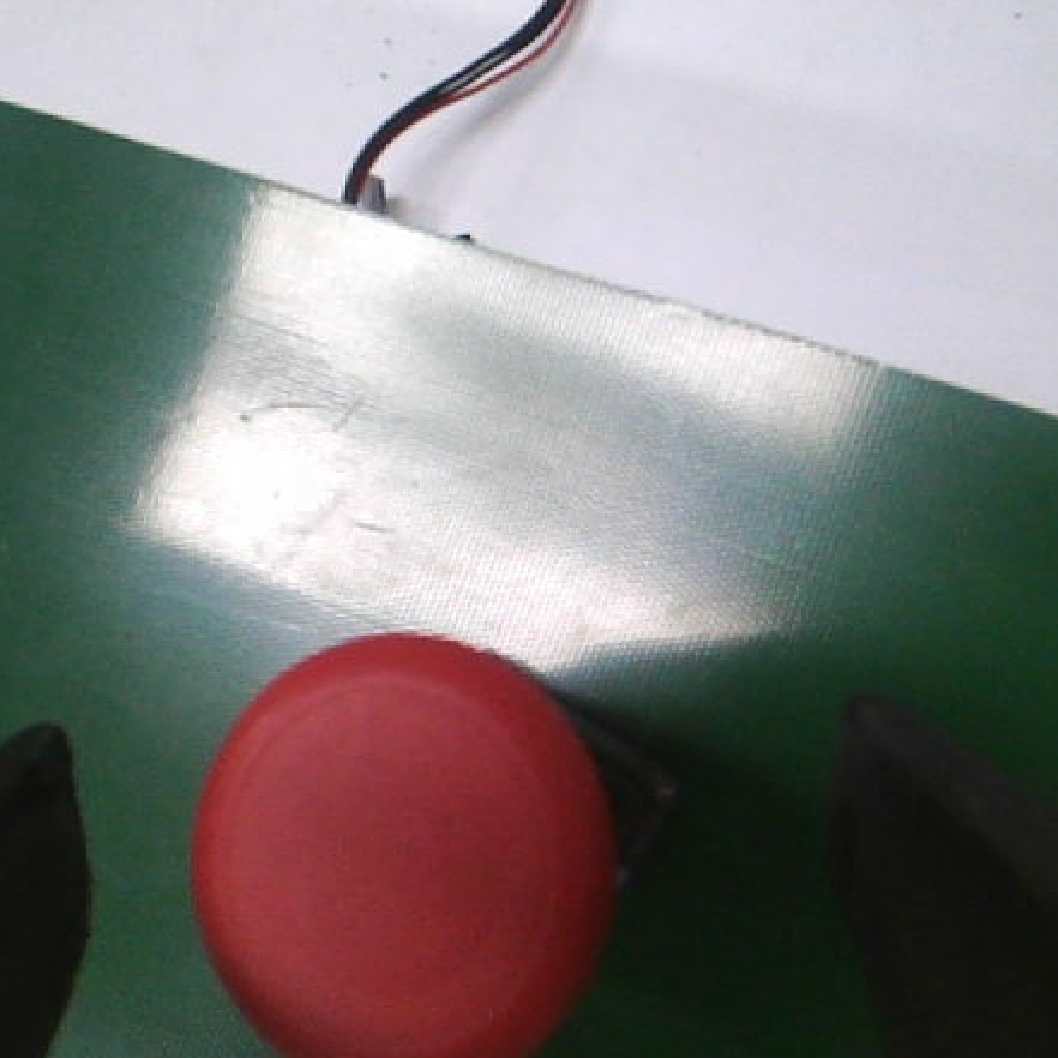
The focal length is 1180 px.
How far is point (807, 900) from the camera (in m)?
0.163
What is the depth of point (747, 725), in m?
0.169
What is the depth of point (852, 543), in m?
0.170
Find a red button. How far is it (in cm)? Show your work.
Pixel: (406, 874)
Edge pixels: (195, 860), (615, 860)
Span in the image = 615 - 195 = 420 px
Real span ≈ 3.8 cm
Depth = focal length · real span / span in the image = 1180 · 3.8 / 420 = 10.7 cm
